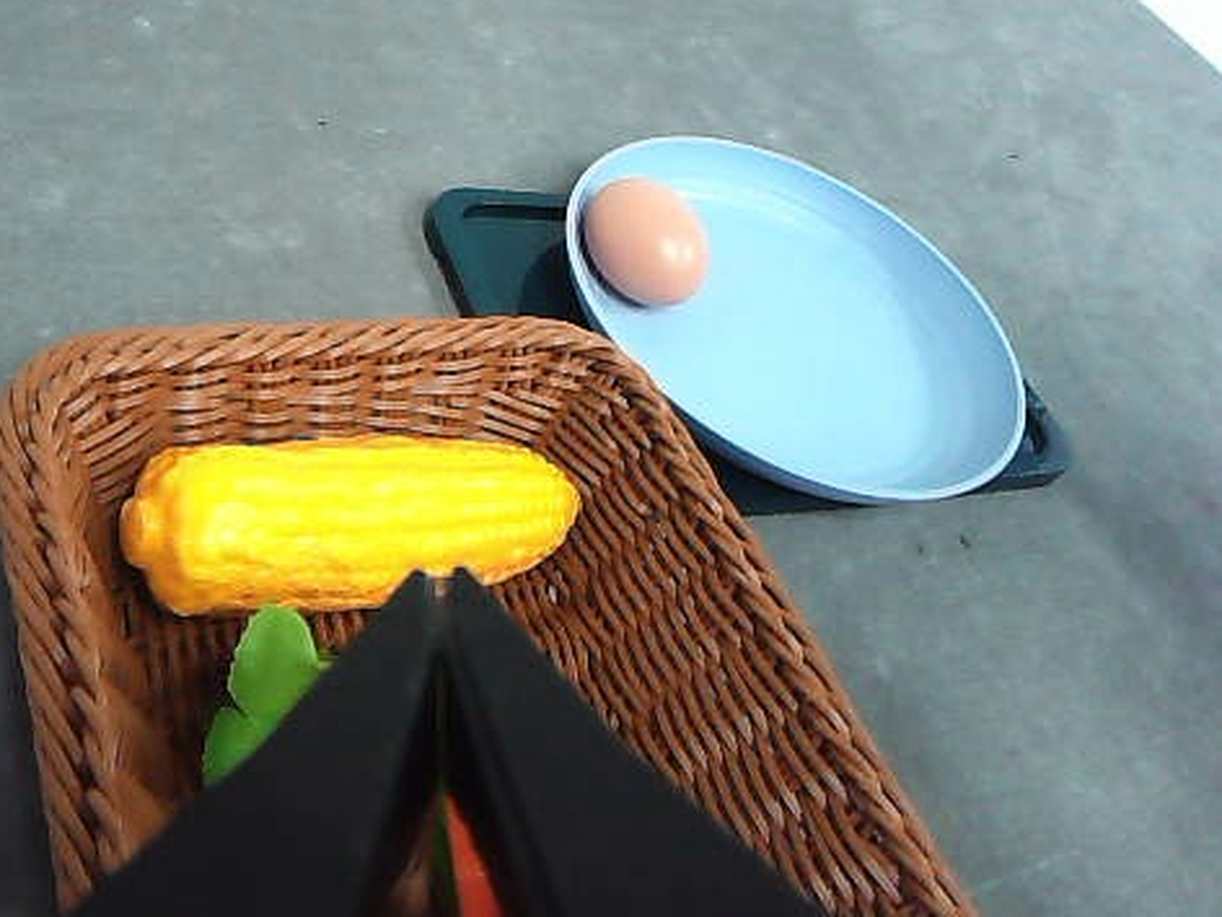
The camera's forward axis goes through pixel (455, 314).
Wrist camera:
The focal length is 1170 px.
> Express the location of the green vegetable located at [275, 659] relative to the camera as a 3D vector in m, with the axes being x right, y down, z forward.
-0.039, 0.075, 0.257
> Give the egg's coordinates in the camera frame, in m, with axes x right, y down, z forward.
0.075, -0.033, 0.471
